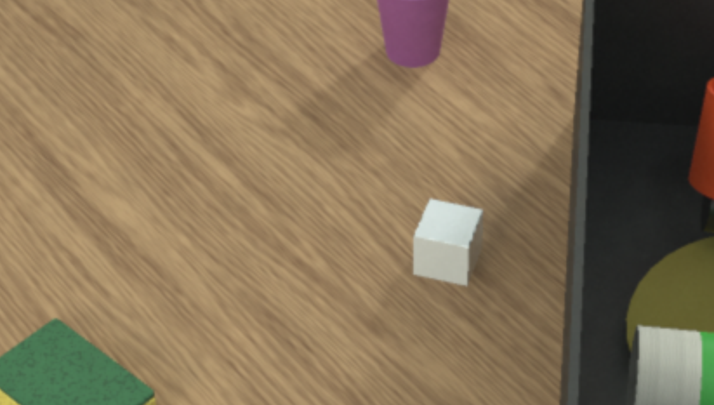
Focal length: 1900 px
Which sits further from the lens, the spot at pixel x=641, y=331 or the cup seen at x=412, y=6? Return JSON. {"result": "cup seen at x=412, y=6"}
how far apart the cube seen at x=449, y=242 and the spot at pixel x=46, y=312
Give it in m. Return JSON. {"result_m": 0.31}
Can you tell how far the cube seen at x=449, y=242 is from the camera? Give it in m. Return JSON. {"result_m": 1.43}
